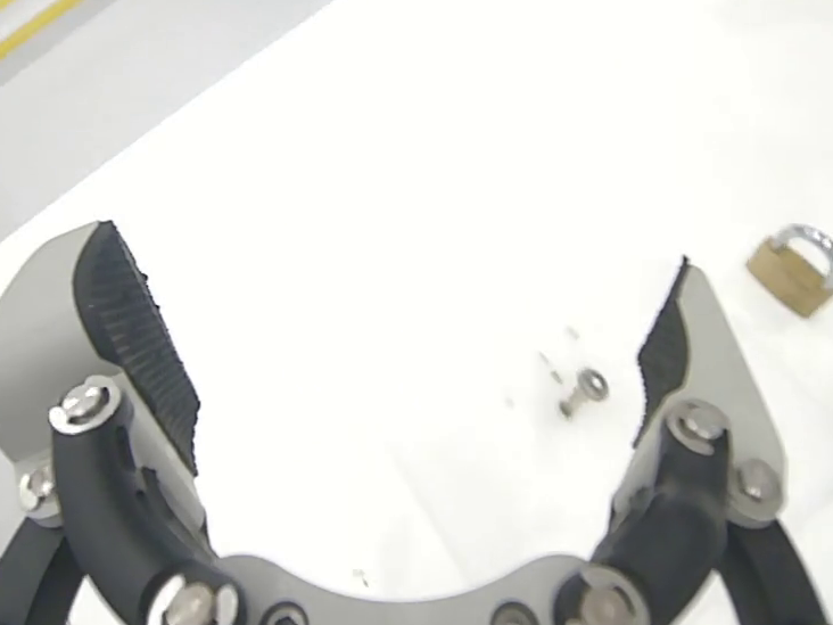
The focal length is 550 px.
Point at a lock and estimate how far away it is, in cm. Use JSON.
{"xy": [794, 271], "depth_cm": 28.7}
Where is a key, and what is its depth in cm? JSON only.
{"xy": [580, 393], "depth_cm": 31.5}
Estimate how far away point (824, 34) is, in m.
0.385
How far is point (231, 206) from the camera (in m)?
0.437
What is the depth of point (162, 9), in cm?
159.6
